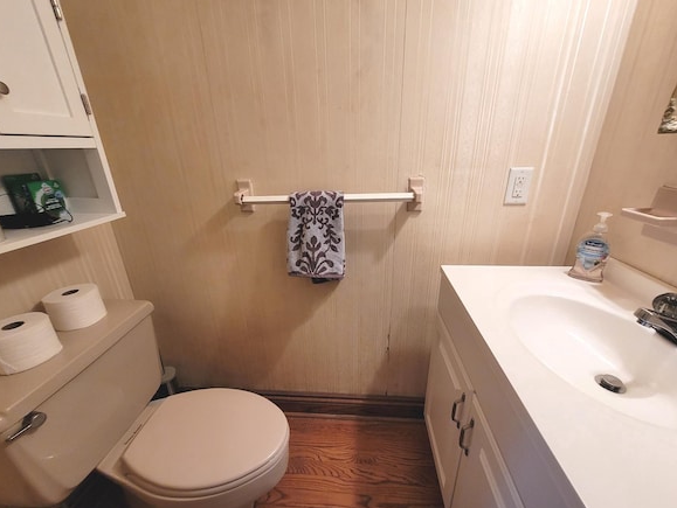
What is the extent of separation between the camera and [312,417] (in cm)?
141

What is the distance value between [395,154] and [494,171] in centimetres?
34

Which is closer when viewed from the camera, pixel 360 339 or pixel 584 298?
pixel 584 298

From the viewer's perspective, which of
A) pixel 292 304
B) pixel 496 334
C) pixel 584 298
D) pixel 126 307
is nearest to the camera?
pixel 496 334

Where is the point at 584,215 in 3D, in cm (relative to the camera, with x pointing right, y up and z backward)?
(86, 13, -102)

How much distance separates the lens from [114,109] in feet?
3.50

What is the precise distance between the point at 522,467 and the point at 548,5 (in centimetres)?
118

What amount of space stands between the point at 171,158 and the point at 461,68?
1040 millimetres

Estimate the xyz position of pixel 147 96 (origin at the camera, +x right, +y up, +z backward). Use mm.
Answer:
(-660, 545, -1040)

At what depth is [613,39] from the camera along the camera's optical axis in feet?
2.86

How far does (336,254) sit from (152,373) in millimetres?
796

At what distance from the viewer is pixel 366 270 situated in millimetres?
1171

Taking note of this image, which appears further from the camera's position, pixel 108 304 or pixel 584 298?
pixel 108 304

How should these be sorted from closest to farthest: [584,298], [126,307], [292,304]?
[584,298] → [126,307] → [292,304]

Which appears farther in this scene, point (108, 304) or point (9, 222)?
point (108, 304)

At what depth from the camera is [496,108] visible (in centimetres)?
95

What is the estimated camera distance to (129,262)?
1.26 meters

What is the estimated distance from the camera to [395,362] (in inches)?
51.3

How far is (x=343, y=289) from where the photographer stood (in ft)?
3.96

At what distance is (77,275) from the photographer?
1.06 meters

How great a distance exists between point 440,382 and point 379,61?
1.08m

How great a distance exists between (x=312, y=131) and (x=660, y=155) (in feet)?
3.19

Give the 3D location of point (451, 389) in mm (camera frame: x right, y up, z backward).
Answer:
(346, -414, -876)
